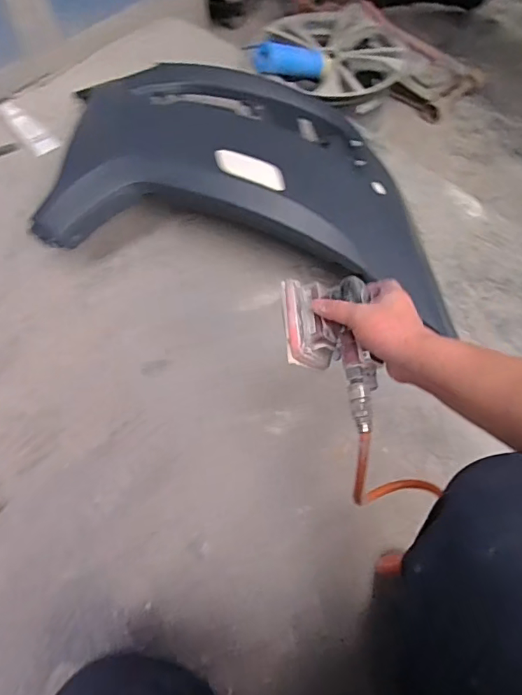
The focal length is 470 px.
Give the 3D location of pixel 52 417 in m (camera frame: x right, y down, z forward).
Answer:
(-0.322, 0.109, 0.727)

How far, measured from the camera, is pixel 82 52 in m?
1.213

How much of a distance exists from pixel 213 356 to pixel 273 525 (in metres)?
0.294

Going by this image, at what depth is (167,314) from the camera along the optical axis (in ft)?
2.755

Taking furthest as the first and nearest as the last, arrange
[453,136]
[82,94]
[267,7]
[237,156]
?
[267,7] → [453,136] → [82,94] → [237,156]

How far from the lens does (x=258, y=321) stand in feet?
2.772

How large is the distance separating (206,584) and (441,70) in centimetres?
172.8

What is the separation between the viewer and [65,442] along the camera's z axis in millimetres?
709

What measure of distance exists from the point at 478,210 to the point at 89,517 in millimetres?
1073

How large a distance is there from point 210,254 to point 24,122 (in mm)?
595

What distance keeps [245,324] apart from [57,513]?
0.418 metres

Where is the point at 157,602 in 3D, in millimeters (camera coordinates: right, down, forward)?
(-138, 342, 630)

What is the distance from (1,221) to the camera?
945 millimetres

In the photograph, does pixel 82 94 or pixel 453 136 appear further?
pixel 453 136

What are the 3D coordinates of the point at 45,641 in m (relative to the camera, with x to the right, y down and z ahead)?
(-0.272, 0.372, 0.595)

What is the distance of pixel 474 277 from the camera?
3.247 feet

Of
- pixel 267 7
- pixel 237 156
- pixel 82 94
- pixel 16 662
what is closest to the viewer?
pixel 16 662

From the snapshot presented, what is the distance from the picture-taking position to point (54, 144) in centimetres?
106.1

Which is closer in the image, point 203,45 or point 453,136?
point 203,45

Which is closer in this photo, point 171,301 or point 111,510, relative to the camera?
point 111,510

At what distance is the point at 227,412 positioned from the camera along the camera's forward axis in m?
0.768

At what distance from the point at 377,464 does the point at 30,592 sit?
521 millimetres

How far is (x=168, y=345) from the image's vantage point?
0.812 m
